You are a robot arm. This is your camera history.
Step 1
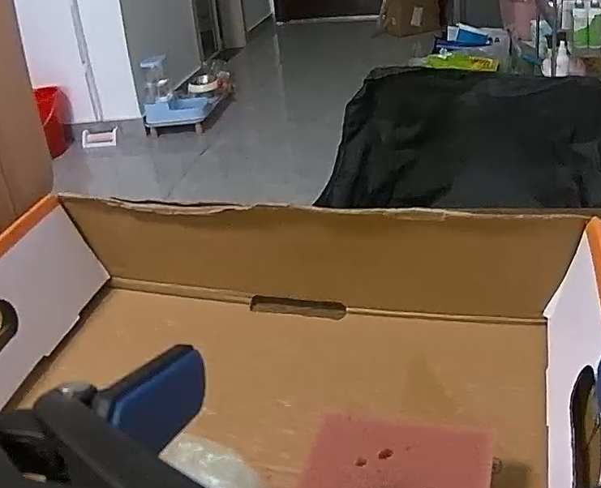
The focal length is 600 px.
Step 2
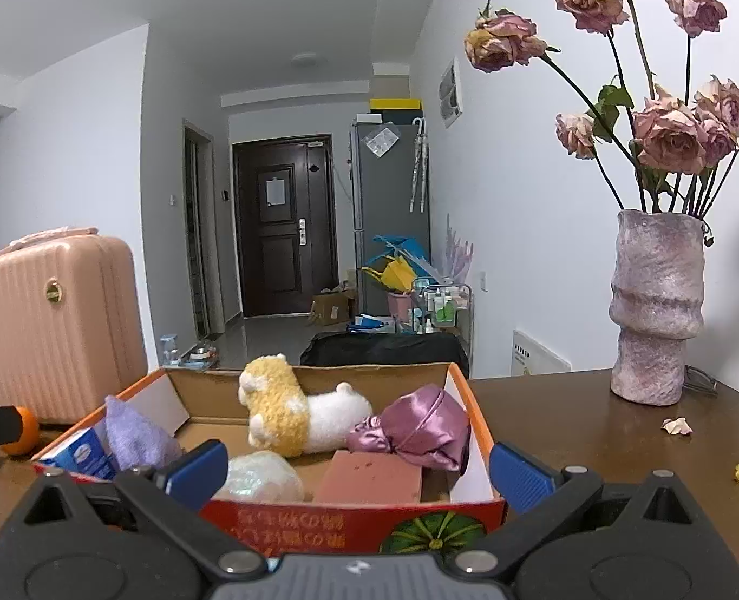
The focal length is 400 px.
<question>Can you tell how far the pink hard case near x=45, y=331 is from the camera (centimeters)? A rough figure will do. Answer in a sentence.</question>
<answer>Measured from the camera, the pink hard case near x=45, y=331 is 36 cm away.</answer>
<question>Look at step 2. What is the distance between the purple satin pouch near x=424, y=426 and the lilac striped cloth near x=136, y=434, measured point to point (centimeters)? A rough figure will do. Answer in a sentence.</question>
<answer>The estimated distance from the lilac striped cloth near x=136, y=434 to the purple satin pouch near x=424, y=426 is 23 cm.</answer>
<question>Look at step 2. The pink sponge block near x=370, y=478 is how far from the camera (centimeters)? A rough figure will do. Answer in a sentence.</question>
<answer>The pink sponge block near x=370, y=478 is at a depth of 27 cm.</answer>
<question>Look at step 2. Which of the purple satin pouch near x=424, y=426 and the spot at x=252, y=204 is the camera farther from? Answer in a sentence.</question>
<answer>Measured from the camera, the farther of the purple satin pouch near x=424, y=426 and the spot at x=252, y=204 is the spot at x=252, y=204.</answer>
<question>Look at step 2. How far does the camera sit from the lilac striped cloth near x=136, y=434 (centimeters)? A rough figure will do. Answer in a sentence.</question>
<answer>The scene depth at the lilac striped cloth near x=136, y=434 is 27 cm.</answer>
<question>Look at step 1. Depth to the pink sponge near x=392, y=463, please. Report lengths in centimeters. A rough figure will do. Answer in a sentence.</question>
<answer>The pink sponge near x=392, y=463 is at a depth of 21 cm.</answer>
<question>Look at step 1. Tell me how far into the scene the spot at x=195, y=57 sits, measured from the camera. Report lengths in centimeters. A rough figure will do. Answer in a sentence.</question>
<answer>From the lens, the spot at x=195, y=57 is about 334 cm away.</answer>
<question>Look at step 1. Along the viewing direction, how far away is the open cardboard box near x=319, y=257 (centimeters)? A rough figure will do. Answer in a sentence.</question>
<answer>The z-distance from the camera to the open cardboard box near x=319, y=257 is 33 cm.</answer>
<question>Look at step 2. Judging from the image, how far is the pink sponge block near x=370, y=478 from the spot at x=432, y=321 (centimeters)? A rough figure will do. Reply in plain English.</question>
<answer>Straight-line distance, the pink sponge block near x=370, y=478 to the spot at x=432, y=321: 169 cm.</answer>
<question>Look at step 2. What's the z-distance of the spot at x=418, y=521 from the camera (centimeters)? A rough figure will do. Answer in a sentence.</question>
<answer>The camera sees the spot at x=418, y=521 at a depth of 18 cm.</answer>
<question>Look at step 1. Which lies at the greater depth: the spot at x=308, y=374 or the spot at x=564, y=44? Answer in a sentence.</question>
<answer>Of the spot at x=308, y=374 and the spot at x=564, y=44, the one with the larger depth is the spot at x=564, y=44.</answer>
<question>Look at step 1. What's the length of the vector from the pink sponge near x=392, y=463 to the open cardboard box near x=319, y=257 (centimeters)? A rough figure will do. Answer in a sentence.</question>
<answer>The estimated distance from the open cardboard box near x=319, y=257 to the pink sponge near x=392, y=463 is 14 cm.</answer>
